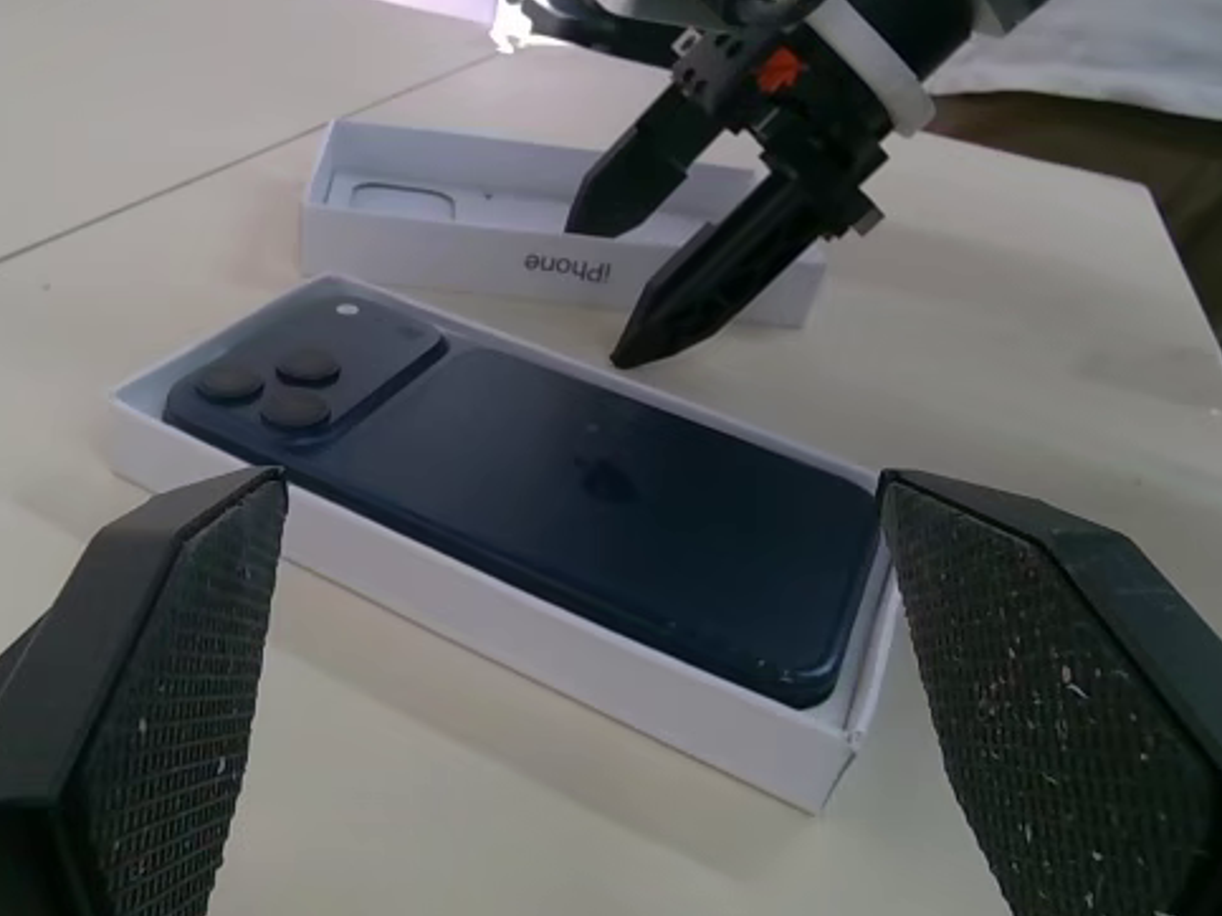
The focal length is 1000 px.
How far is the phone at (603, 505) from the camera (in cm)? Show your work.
True size: about 15.7 cm
Endpoints: (226, 354), (858, 607)
Size in the image = sqrt((858 - 226)^2 + (607 - 354)^2) = 681 px
Depth = focal length * true size / size in the image = 1000 * 15.7 / 681 = 23.1 cm
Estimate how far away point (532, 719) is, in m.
0.197
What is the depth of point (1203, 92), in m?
0.831
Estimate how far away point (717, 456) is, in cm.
23.9
